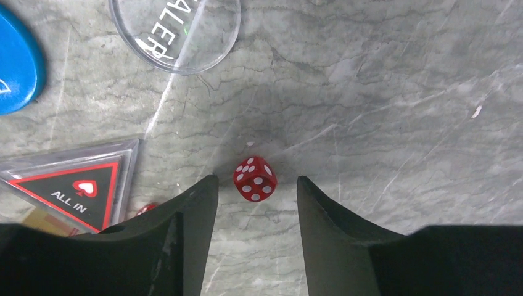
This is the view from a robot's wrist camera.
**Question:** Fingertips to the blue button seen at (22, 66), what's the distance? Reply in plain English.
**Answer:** Distance is 115 millimeters.

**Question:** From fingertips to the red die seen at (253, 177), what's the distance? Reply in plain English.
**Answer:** roughly 10 millimeters

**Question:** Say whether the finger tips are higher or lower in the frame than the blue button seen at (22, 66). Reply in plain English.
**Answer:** The finger tips are lower in the frame.

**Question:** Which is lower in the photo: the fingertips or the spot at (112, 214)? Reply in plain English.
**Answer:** The spot at (112, 214) is lower in the photo.

